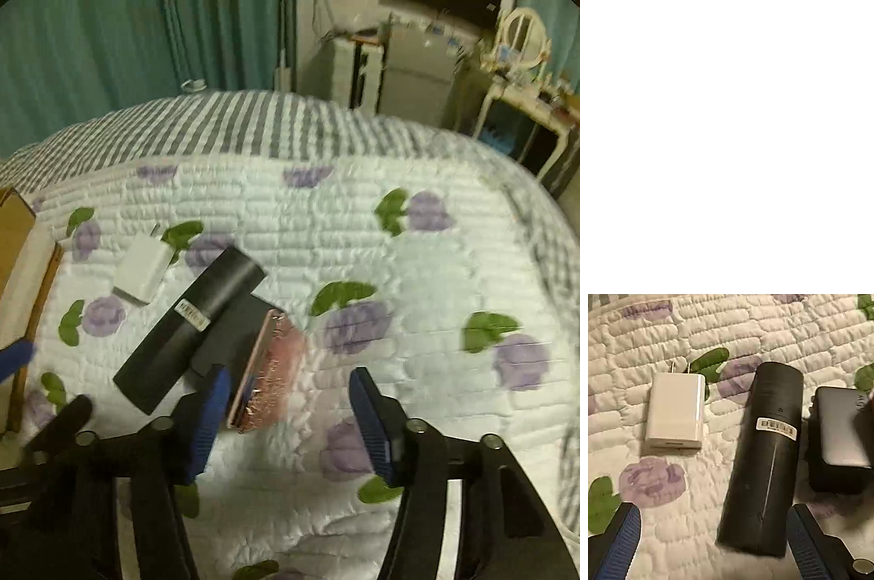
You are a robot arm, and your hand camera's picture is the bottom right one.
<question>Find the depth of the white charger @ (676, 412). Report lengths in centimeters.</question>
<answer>20.2 cm</answer>
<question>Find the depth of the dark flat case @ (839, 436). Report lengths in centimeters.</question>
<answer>17.1 cm</answer>
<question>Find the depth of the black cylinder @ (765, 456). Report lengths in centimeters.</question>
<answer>18.3 cm</answer>
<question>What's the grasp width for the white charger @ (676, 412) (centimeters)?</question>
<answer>3.8 cm</answer>
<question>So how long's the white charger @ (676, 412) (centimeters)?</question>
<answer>5.4 cm</answer>
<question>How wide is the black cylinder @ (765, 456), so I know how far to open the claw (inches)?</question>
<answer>1.6 in</answer>
